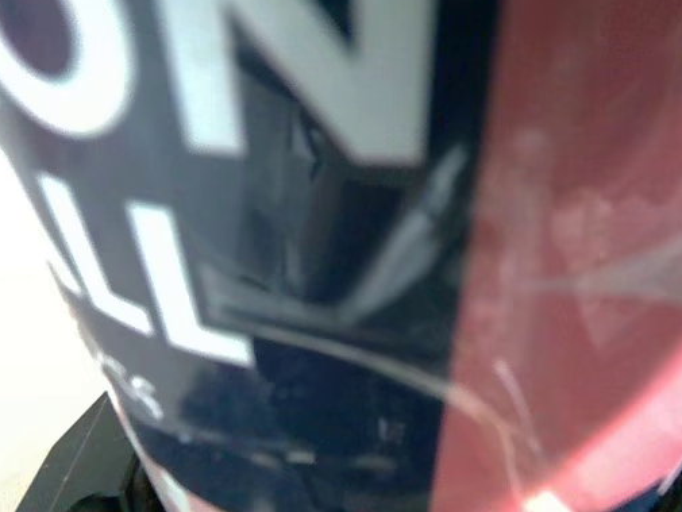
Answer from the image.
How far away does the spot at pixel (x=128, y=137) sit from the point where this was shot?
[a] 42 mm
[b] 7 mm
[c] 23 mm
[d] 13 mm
[a] 42 mm
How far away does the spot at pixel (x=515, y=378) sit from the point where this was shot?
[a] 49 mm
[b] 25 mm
[a] 49 mm
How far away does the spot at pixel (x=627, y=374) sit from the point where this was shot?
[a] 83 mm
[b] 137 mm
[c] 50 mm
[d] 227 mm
[c] 50 mm
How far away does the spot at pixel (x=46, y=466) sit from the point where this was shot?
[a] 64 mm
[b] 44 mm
[a] 64 mm
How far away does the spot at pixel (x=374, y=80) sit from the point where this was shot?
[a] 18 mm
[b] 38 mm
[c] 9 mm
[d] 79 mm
[b] 38 mm
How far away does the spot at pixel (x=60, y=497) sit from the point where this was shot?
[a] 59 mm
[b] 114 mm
[a] 59 mm
